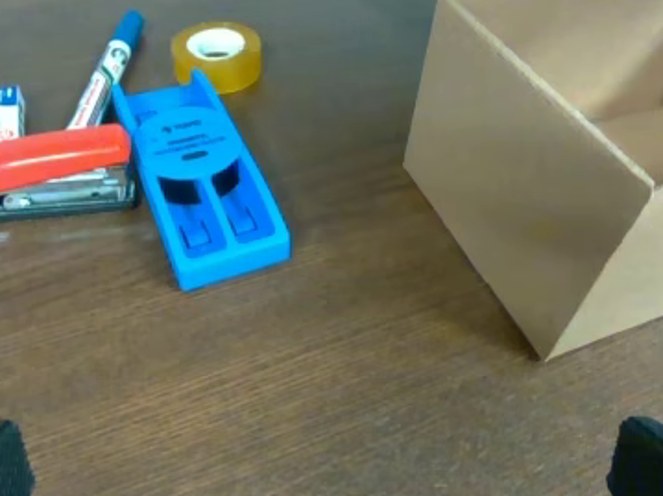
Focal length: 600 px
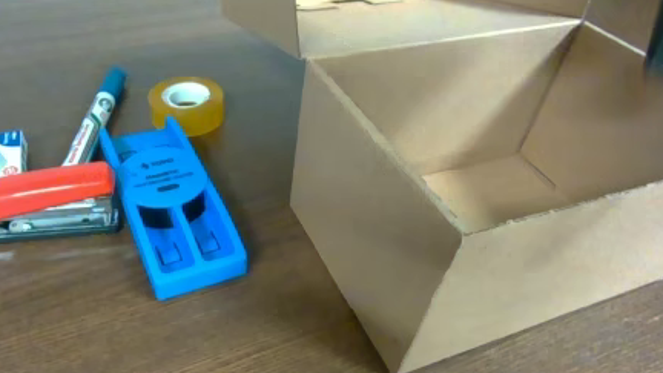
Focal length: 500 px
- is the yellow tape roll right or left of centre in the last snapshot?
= left
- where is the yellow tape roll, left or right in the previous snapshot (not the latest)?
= left
